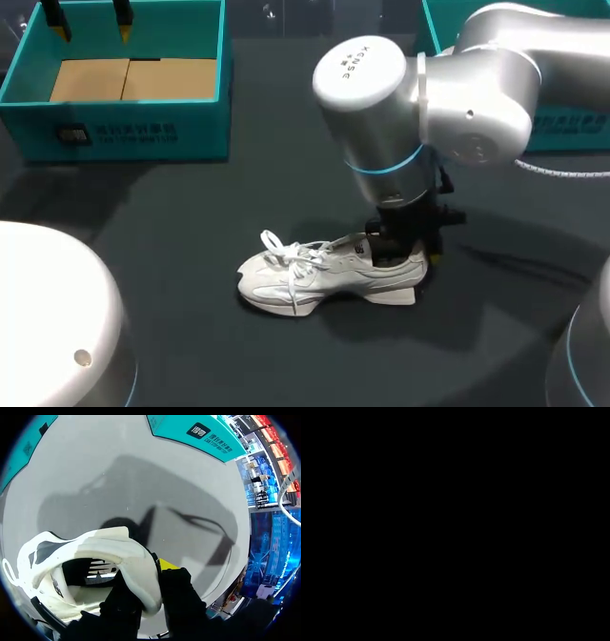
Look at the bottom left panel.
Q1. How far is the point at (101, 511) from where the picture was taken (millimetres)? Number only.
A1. 152

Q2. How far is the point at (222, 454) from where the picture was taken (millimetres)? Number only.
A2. 248

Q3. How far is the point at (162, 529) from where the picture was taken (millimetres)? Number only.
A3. 189

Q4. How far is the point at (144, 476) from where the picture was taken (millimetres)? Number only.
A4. 180

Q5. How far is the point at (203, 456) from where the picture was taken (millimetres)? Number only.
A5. 253

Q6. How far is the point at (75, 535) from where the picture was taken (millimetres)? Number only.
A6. 134

